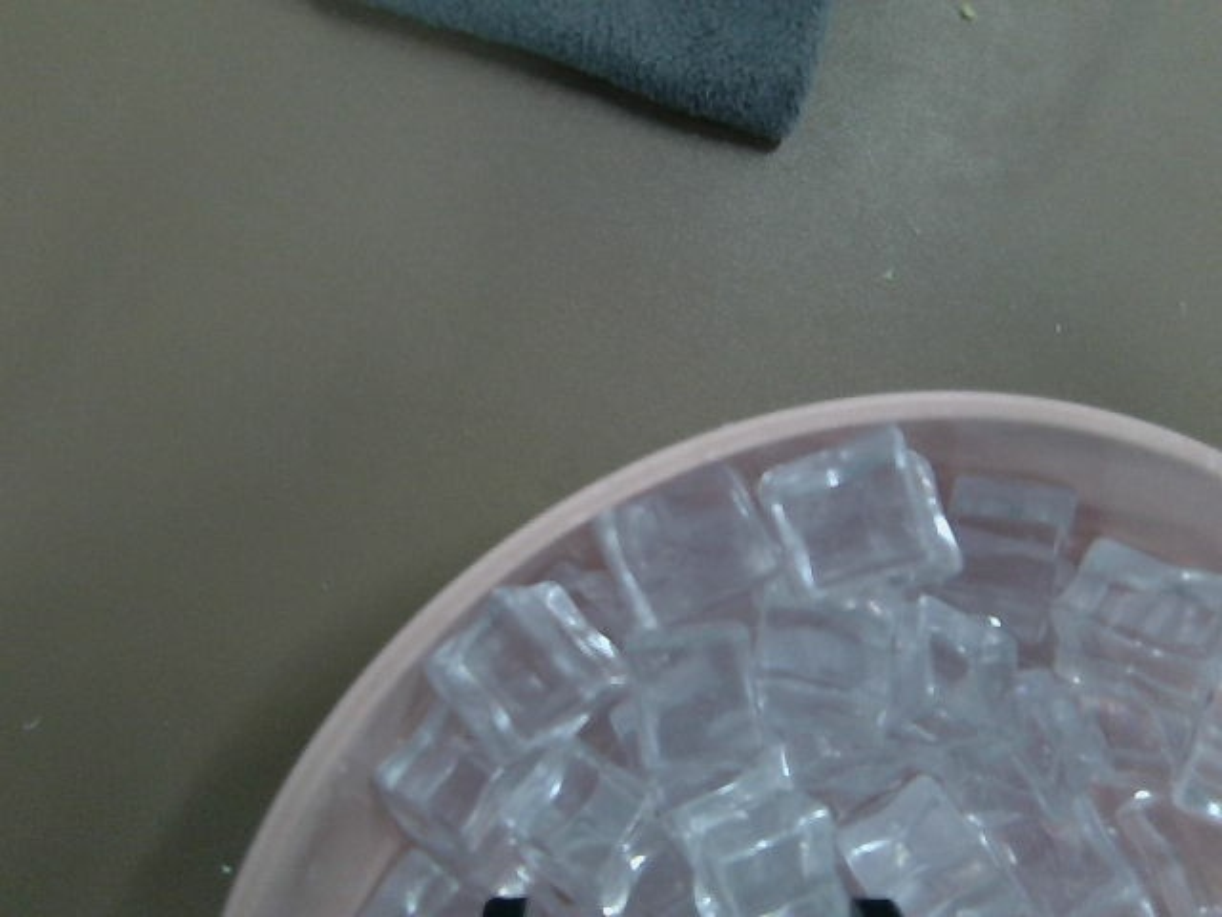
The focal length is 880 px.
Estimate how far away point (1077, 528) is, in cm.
16.7
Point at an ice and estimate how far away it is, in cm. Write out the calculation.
Pixel: (854, 507)
Edges: (785, 549), (936, 495)
Span in the image = sqrt((936 - 785)**2 + (549 - 495)**2) = 160 px
Physical span ~ 3.1 cm
Distance from the camera = focal length * physical span / span in the image = 880 * 3.1 / 160 = 17.1 cm
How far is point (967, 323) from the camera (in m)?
0.223
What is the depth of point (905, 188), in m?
0.220
